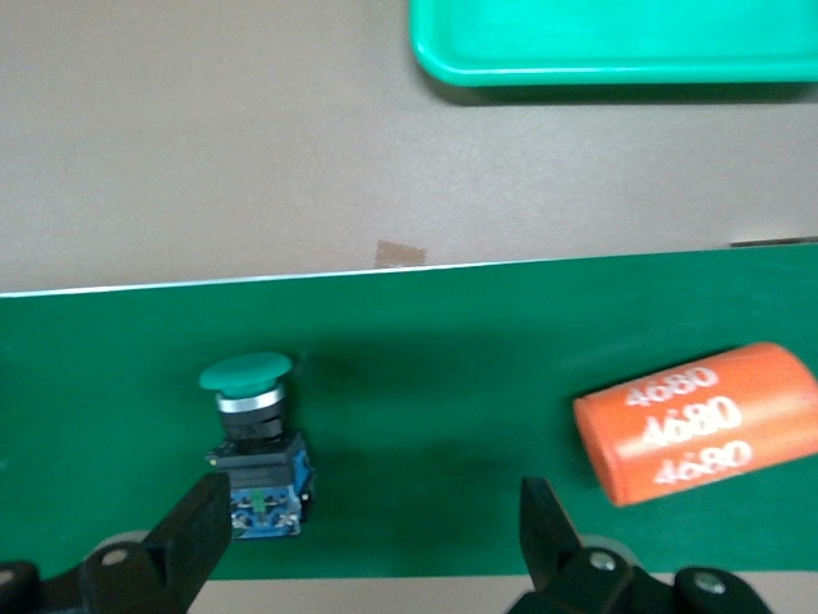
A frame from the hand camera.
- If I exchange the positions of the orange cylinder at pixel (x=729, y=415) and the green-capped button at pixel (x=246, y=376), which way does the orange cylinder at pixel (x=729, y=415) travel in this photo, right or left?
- left
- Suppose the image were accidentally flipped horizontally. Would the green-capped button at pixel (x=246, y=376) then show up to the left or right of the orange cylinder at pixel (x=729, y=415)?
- right
